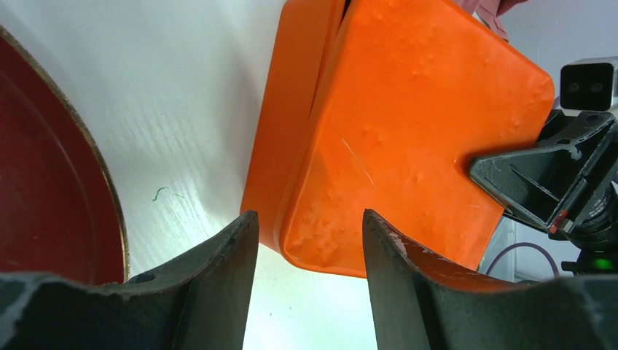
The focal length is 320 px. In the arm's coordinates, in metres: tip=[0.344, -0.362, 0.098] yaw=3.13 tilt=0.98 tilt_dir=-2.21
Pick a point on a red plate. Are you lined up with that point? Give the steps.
Red plate: pixel (63, 238)
Going straight down, the gripper lands at: (226, 190)
Gap right in the image ≈ -0.090 m
Gap up in the image ≈ -0.012 m
Image right, in the arm's axes = (cos(yaw), sin(yaw)) = (cos(3.13), sin(3.13)) = (-1.000, 0.012)
Image up, in the arm's axes = (-sin(yaw), cos(yaw)) = (-0.012, -1.000)
Move = gap right × image right + gap up × image up = -0.090 × (-1.000, 0.012) + (-0.012) × (-0.012, -1.000) = (0.090, 0.011) m
Goal = tip + move = (0.344, -0.362) + (0.090, 0.011) = (0.434, -0.351) m
Distance to move = √(0.090² + 0.011²) = 0.091 m
Lined up (within 0.02 m)? 0.091 ≥ 0.02, so no
